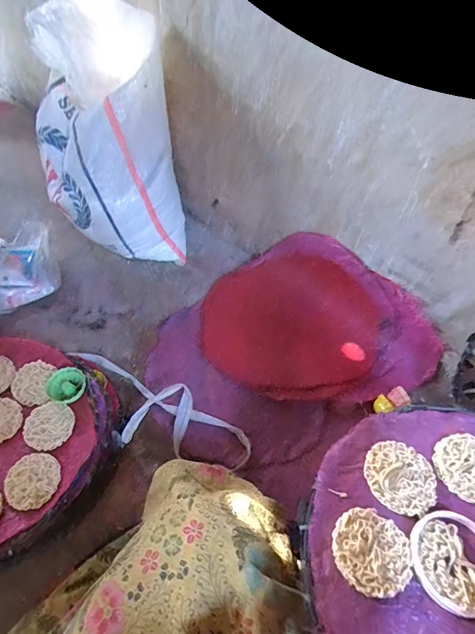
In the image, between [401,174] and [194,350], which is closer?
[401,174]

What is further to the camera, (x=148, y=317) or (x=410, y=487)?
(x=148, y=317)

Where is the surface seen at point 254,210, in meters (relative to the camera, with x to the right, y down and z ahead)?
(0.038, -0.237, 0.871)

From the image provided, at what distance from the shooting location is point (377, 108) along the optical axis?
0.566 metres

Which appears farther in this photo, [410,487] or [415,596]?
[410,487]

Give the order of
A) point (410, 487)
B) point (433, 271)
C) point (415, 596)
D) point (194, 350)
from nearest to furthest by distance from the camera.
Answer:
point (415, 596), point (410, 487), point (433, 271), point (194, 350)

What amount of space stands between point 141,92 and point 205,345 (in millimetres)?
495

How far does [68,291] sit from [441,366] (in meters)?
0.790

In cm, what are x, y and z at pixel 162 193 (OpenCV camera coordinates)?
(-16.9, -27.8, 87.3)

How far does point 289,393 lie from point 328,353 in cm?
12.4

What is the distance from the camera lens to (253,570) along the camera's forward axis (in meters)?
0.364

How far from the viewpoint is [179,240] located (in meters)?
0.926

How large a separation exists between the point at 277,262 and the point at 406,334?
295mm

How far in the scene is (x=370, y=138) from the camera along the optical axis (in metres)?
0.598

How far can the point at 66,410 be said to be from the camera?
0.608 m

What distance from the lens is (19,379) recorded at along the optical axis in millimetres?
637

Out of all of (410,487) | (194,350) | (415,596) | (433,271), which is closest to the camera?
(415,596)

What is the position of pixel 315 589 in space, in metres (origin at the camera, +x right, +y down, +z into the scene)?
(0.073, 0.258, 0.359)

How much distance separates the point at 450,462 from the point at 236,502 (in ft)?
0.809

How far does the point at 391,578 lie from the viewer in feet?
1.191

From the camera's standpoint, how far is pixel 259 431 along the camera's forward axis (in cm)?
66.5

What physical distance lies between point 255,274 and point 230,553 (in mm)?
582

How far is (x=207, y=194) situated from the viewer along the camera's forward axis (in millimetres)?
929
